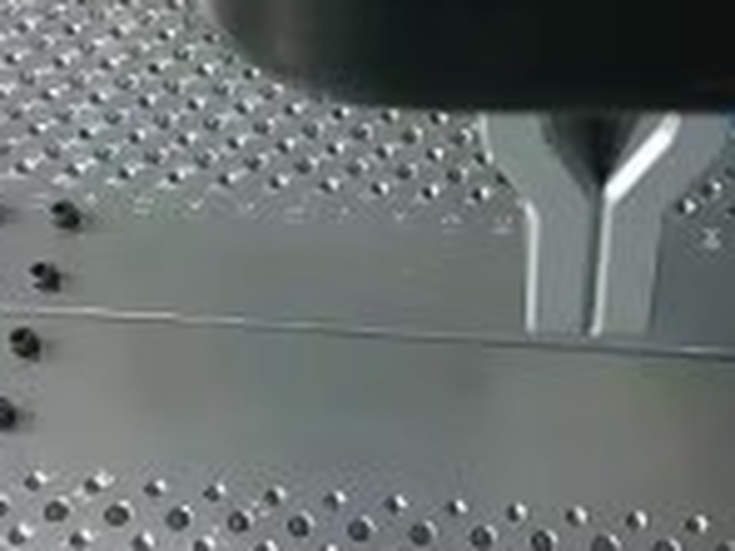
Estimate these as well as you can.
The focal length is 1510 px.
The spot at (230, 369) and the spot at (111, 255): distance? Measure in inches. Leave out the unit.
2.8

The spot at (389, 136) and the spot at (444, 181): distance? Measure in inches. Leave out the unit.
1.3

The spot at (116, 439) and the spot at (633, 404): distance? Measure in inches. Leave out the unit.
7.0

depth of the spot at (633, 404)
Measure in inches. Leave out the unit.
20.6

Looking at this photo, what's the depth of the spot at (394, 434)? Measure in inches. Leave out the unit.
20.4

